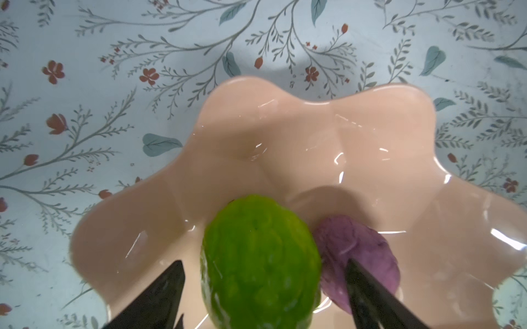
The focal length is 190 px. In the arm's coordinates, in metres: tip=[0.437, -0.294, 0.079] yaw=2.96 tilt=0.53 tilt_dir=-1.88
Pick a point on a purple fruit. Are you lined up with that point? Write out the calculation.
Purple fruit: at (356, 250)
Where the gripper would land: (262, 271)
Gap right in the picture ≈ 0.056 m
Gap up in the picture ≈ 0.005 m
Picture right, in the arm's axes = (cos(yaw), sin(yaw)) = (cos(2.96), sin(2.96)) = (-0.984, 0.181)
Picture up, in the arm's axes = (-sin(yaw), cos(yaw)) = (-0.181, -0.984)
Move = gap right · picture right + gap up · picture up = 0.056 · (-0.984, 0.181) + 0.005 · (-0.181, -0.984) = (-0.056, 0.005) m
Goal = tip + move = (0.437, -0.294) + (-0.056, 0.005) = (0.381, -0.289) m
Length of the move = √((-0.056)² + 0.005²) = 0.056 m
Lined up (within 0.02 m)? 0.056 ≥ 0.02, so no
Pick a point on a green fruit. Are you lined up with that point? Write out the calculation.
Green fruit: at (260, 262)
Where the gripper would land: (262, 271)
Gap right in the picture ≈ -0.001 m
Gap up in the picture ≈ 0.010 m
Picture right, in the arm's axes = (cos(yaw), sin(yaw)) = (cos(2.96), sin(2.96)) = (-0.984, 0.181)
Picture up, in the arm's axes = (-sin(yaw), cos(yaw)) = (-0.181, -0.984)
Move = gap right · picture right + gap up · picture up = -0.001 · (-0.984, 0.181) + 0.010 · (-0.181, -0.984) = (-0.001, -0.010) m
Goal = tip + move = (0.437, -0.294) + (-0.001, -0.010) = (0.436, -0.304) m
Length of the move = √((-0.001)² + (-0.010)²) = 0.010 m
Lined up (within 0.02 m)? 0.010 < 0.02, so yes
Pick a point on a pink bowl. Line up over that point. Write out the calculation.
Pink bowl: at (285, 128)
Where the gripper would land: (262, 271)
Gap right in the picture ≈ 0.017 m
Gap up in the picture ≈ 0.074 m
Picture right, in the arm's axes = (cos(yaw), sin(yaw)) = (cos(2.96), sin(2.96)) = (-0.984, 0.181)
Picture up, in the arm's axes = (-sin(yaw), cos(yaw)) = (-0.181, -0.984)
Move = gap right · picture right + gap up · picture up = 0.017 · (-0.984, 0.181) + 0.074 · (-0.181, -0.984) = (-0.030, -0.070) m
Goal = tip + move = (0.437, -0.294) + (-0.030, -0.070) = (0.407, -0.364) m
Length of the move = √((-0.030)² + (-0.070)²) = 0.076 m
Lined up already (within 0.02 m)? 0.076 ≥ 0.02, so no
